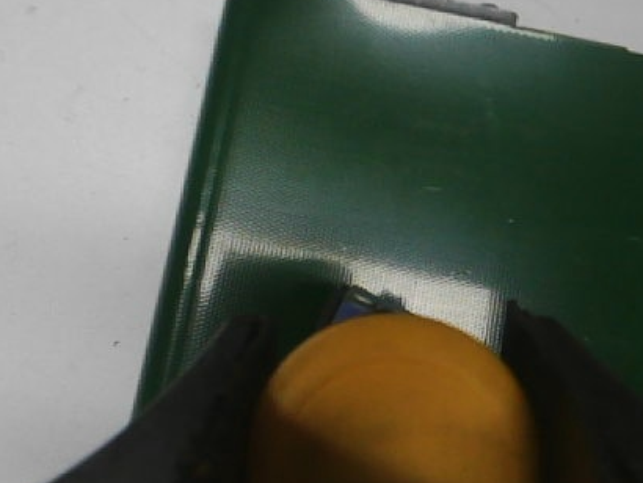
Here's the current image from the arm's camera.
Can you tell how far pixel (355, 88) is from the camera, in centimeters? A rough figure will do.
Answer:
roughly 20 centimeters
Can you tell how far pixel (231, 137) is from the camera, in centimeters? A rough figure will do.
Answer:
roughly 20 centimeters
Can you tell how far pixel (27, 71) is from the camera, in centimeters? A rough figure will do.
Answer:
roughly 27 centimeters
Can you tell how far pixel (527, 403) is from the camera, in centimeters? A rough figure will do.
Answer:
roughly 11 centimeters
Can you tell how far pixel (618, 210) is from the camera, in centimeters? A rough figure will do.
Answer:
roughly 20 centimeters
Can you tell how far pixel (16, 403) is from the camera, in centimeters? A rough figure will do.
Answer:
roughly 26 centimeters
